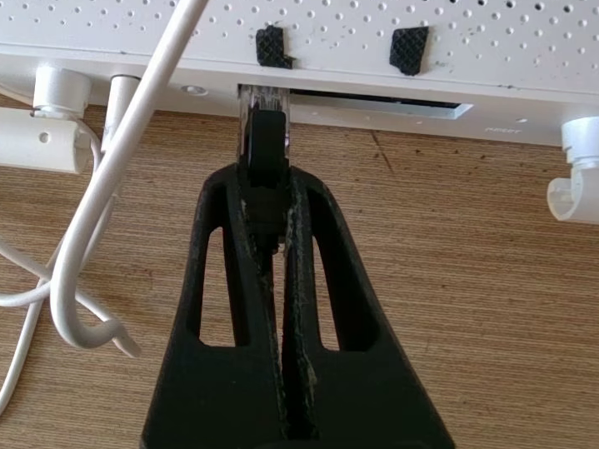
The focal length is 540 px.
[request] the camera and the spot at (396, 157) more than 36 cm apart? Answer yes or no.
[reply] No
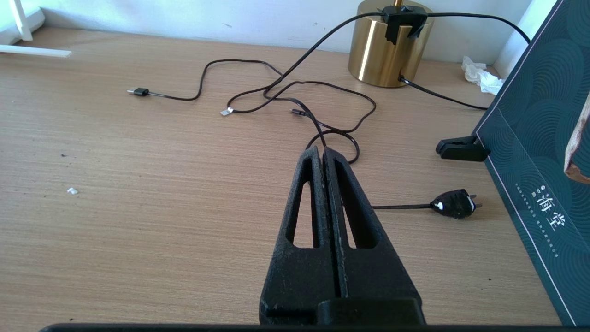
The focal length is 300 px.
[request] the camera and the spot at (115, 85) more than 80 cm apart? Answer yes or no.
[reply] No
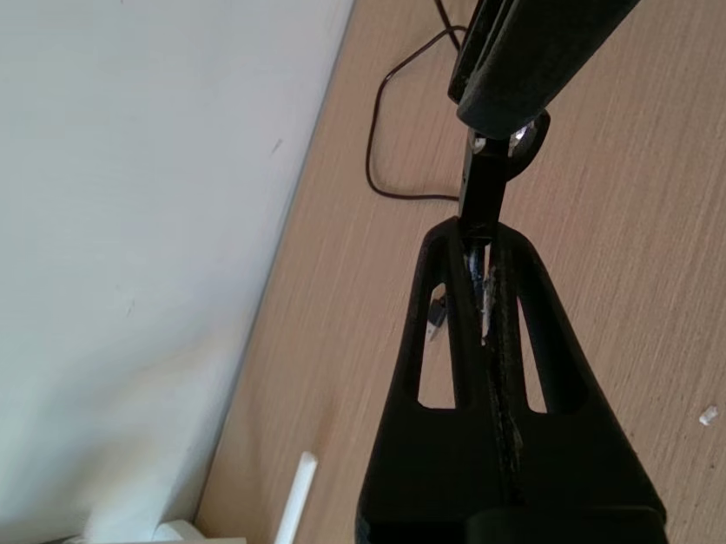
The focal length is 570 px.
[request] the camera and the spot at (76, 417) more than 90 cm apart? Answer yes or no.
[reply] No
